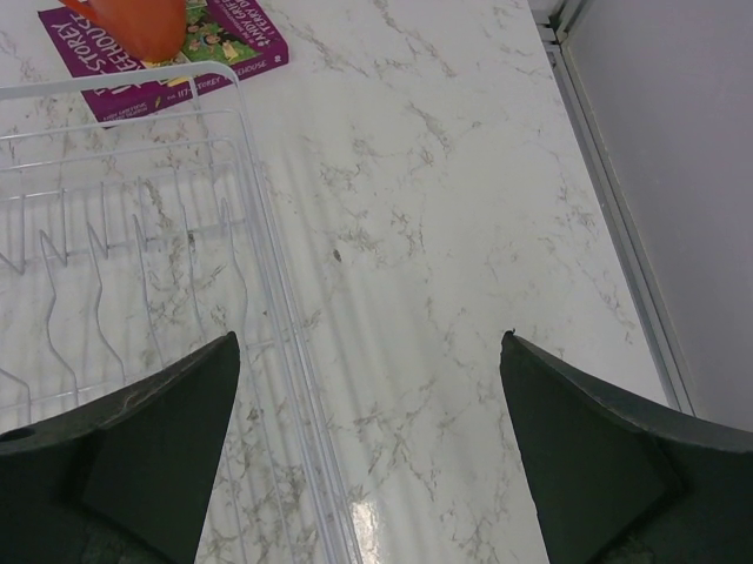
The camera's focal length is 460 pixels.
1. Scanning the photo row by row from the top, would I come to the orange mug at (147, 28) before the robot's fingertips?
yes
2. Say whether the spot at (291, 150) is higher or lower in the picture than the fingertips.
higher
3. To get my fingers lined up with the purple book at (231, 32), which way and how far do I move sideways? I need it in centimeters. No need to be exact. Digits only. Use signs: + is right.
-14
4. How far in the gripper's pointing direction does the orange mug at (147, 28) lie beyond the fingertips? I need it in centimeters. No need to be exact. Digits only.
35
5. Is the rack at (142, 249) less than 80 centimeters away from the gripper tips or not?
yes
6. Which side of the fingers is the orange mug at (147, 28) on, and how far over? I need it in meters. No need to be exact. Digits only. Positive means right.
-0.19
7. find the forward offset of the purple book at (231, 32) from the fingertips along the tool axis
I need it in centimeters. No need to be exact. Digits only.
41
